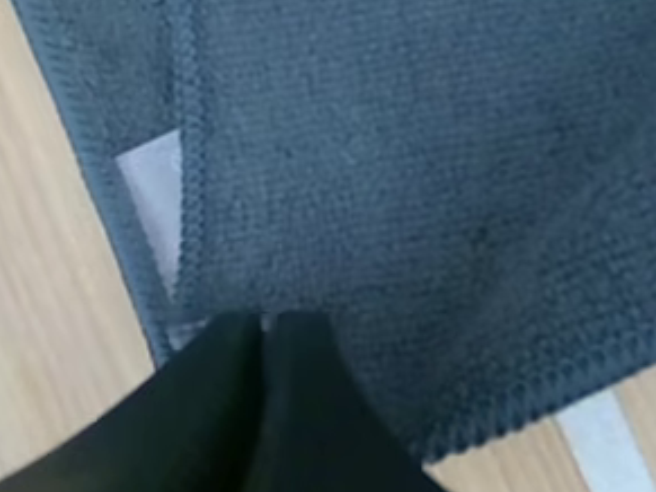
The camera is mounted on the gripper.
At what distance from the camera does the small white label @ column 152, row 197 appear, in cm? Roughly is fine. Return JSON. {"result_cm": 17}
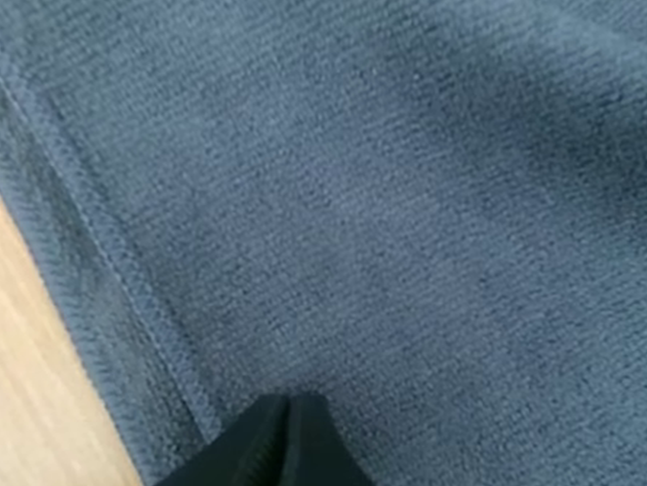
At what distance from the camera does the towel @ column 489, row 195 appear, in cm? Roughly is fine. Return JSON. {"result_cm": 14}
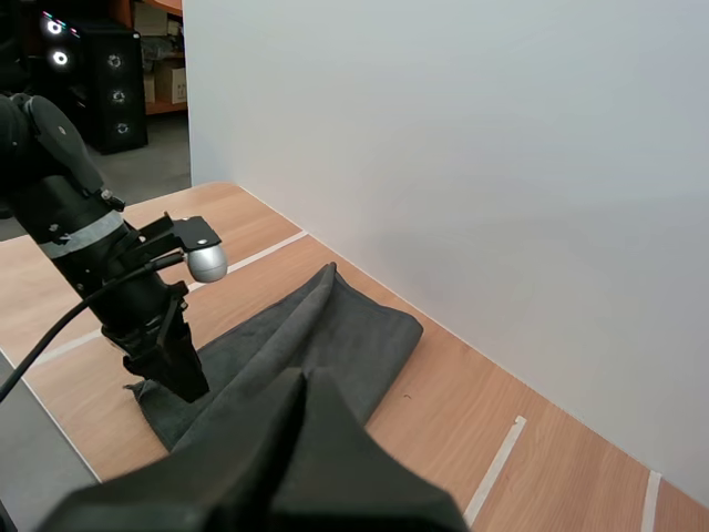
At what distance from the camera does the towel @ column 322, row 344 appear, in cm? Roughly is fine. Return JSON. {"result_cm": 56}
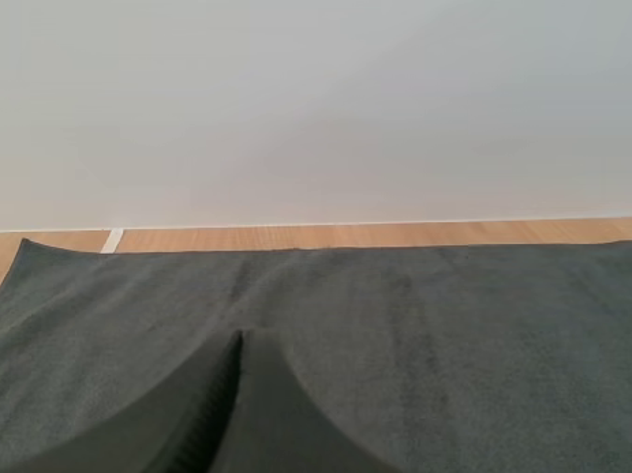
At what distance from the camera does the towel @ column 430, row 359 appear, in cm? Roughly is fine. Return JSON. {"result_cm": 34}
